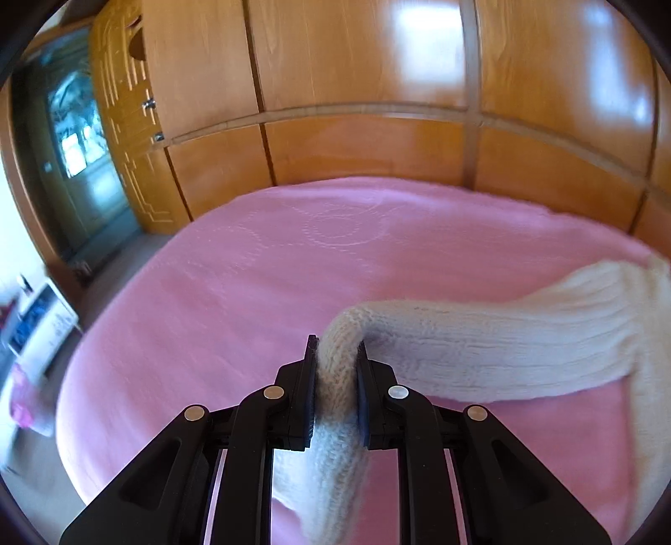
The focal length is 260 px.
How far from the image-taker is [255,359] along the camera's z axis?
19.1 centimetres

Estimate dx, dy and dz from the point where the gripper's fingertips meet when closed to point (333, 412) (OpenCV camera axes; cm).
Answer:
(-0.1, 1.5, -4.3)

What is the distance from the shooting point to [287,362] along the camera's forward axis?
0.187m

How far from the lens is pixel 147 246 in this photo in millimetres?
1640

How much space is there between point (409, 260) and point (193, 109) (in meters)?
0.558

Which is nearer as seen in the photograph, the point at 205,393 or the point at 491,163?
the point at 205,393

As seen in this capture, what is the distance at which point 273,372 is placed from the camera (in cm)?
18.2

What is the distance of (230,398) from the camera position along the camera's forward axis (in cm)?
16.8

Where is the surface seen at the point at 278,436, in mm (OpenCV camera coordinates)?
(-16, 44, 63)

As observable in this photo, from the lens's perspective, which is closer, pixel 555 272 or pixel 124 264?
pixel 555 272

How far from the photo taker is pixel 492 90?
24.1 cm

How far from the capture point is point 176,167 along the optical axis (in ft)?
1.856

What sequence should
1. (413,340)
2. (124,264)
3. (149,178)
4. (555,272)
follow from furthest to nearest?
(124,264) → (149,178) → (555,272) → (413,340)

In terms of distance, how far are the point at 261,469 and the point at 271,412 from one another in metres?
0.022

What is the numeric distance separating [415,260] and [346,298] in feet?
0.272

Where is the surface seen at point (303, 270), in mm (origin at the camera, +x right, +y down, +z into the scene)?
(-33, -9, 259)

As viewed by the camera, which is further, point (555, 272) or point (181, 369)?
point (555, 272)

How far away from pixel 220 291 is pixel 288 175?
320 millimetres

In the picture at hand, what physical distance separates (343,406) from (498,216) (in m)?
0.328

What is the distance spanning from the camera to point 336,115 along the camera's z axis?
0.362 metres

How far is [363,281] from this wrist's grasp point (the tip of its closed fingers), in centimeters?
11.6

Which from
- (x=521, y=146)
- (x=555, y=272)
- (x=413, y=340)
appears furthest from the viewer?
(x=521, y=146)

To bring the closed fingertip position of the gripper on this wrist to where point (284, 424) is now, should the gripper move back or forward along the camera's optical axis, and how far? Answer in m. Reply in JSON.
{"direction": "back", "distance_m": 0.064}

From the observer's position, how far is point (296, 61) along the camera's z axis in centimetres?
30.6

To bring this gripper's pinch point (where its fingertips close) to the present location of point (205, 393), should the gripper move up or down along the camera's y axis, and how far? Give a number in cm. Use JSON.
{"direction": "down", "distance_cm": 5.4}

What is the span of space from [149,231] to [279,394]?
91.59 inches

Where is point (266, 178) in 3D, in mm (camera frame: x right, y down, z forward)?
(-148, -211, 501)
